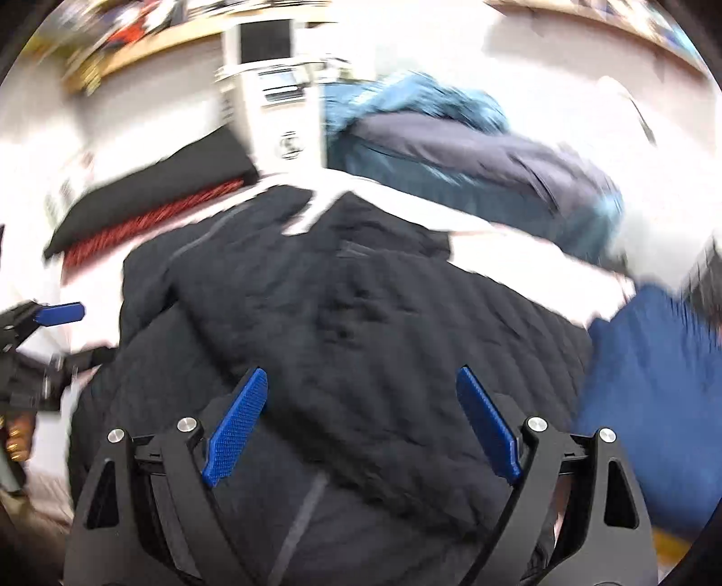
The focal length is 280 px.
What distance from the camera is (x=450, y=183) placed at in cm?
89.2

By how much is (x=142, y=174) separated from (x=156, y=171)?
0.041m

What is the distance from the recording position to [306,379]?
0.220m

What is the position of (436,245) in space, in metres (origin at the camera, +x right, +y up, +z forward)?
(0.117, 0.070, 0.380)

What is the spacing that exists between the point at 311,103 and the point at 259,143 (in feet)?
0.963

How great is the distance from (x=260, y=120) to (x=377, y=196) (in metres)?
0.757

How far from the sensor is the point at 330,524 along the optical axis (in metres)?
0.157

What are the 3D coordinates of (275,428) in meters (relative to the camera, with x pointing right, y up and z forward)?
(-0.068, -0.115, 0.208)

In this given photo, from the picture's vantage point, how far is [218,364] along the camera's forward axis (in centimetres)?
23.7

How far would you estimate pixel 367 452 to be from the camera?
183 mm

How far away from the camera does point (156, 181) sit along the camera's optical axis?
1.655 ft

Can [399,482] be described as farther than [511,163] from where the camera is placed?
No

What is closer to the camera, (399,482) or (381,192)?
(399,482)

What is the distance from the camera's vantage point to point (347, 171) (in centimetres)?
141.8

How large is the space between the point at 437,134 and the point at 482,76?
2.370 ft

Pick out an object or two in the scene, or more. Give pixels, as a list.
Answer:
- blue garment [650, 397]

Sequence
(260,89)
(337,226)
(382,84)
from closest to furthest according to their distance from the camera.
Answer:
(337,226) → (260,89) → (382,84)

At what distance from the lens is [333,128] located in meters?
1.216
